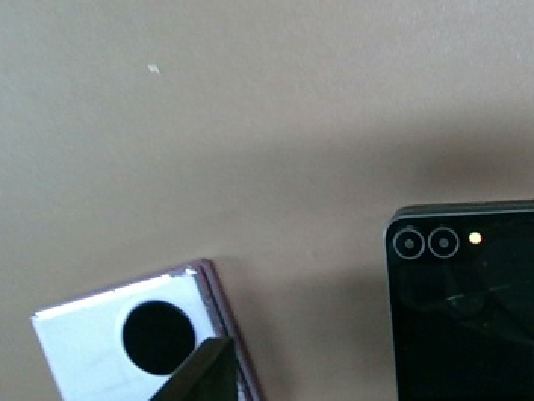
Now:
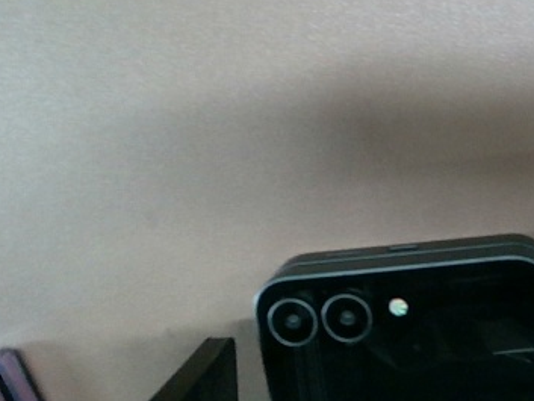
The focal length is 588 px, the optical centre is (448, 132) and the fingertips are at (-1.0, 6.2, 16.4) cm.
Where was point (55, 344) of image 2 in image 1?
[237, 257]
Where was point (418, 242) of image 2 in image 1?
[486, 201]
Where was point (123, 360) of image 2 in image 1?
[281, 271]
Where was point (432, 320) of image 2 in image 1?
[497, 246]
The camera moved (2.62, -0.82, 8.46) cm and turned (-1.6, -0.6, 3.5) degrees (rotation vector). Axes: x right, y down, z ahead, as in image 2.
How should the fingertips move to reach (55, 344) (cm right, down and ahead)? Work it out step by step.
Match in image 1: (237, 257)
Lens distortion: small
With the camera's turn undone = (237, 257) rotated by (1.6, 0.6, -3.5) degrees = (253, 252)
Shift in x = 253 − 55 = 198 px
Pixels from centre = 253 − 448 = -195 px
Depth = (focal length × move right − pixels from centre × move ahead) / shift = (588 × 2.62 − (-195) × 8.46) / 198 = (1540.56 − (-1649.7)) / 198 = 3190.26 / 198 = 16.1 cm
Right of the camera ≈ -10.9 cm
Down from the camera ≈ 5.9 cm
Offset = (right, down, depth) − fingertips = (-10.9, 5.9, 16.1) − (-1.0, 6.2, 16.4) = (-9.9, -0.3, -0.3) cm
Would closing now pinch that exact spot? no
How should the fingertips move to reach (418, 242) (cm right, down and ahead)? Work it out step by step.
Match in image 1: (486, 201)
Lens distortion: small
With the camera's turn undone = (486, 201) rotated by (1.6, 0.6, -3.5) degrees = (496, 182)
Shift in x = 496 − 418 = 78 px
Pixels from centre = 496 − 448 = 48 px
Depth = (focal length × move right − pixels from centre × move ahead) / shift = (588 × 2.62 − 48 × 8.46) / 78 = (1540.56 − 406.08) / 78 = 1134.48 / 78 = 14.5 cm
Right of the camera = (x − centre x) × depth / focal length = (418 − 448) × 14.5 / 588 = -0.7 cm
Down from the camera = (y − centre y) × depth / focal length = (242 − 132) × 14.5 / 588 = 2.7 cm
Offset = (right, down, depth) − fingertips = (-0.7, 2.7, 14.5) − (-1.0, 6.2, 16.4) = (0.3, -3.5, -1.9) cm
Would closing now pinch that exact spot? no
